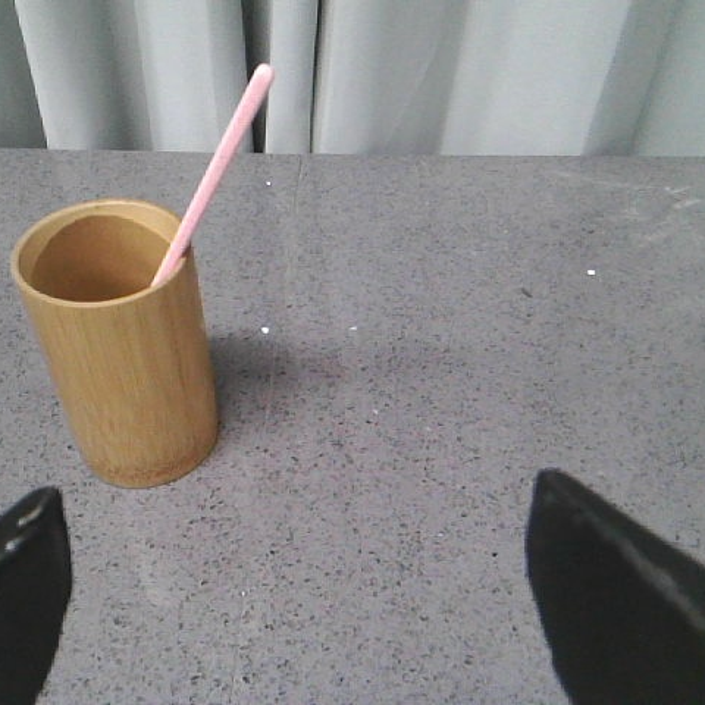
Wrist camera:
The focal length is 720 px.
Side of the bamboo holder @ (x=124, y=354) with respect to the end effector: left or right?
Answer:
left
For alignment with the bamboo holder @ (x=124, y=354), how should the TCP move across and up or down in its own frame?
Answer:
7.8 centimetres left, then 4.7 centimetres down
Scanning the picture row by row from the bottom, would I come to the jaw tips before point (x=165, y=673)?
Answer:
no
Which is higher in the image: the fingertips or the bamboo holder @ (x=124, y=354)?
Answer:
the bamboo holder @ (x=124, y=354)
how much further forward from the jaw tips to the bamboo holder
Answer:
roughly 19.1 centimetres
